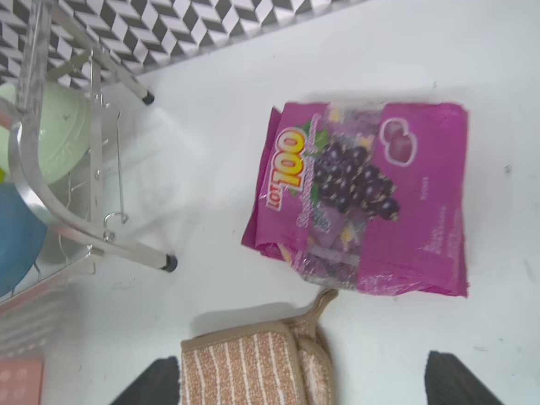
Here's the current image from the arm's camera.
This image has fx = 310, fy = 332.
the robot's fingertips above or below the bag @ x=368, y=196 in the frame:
below
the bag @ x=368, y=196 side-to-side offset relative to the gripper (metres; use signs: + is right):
+0.062
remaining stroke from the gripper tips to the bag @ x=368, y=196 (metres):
0.135
